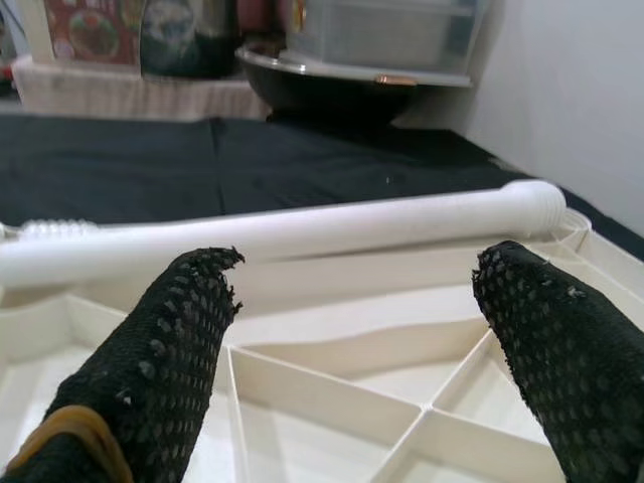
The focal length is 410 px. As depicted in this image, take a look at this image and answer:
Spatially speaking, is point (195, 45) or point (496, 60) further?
point (195, 45)

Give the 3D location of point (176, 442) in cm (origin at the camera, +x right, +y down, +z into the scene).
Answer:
(-2.3, 3.3, 6.6)

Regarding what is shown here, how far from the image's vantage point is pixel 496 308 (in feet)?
0.298

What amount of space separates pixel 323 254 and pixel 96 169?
29.9 centimetres

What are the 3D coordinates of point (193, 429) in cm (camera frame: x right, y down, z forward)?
(-2.3, 3.4, 7.2)

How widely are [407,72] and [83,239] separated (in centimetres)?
55.5

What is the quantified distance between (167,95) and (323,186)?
0.638m

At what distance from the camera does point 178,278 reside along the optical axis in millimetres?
77

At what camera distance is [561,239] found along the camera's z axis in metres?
0.346

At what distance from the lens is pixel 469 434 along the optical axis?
182 millimetres

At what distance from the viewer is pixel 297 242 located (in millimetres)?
264

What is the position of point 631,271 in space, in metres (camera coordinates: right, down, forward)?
(0.245, 0.026, 0.321)

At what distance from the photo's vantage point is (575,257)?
0.339 metres

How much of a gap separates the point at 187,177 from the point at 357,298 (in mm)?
263

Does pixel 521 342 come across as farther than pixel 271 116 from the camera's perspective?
No

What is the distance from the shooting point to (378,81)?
610 mm

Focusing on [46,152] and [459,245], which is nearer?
[459,245]

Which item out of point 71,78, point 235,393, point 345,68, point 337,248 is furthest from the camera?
point 71,78

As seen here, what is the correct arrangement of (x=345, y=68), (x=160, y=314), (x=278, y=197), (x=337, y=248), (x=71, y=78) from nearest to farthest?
(x=160, y=314), (x=337, y=248), (x=278, y=197), (x=345, y=68), (x=71, y=78)

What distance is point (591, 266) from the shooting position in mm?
335

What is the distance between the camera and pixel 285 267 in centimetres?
26.1

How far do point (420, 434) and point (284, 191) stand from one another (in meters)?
0.303
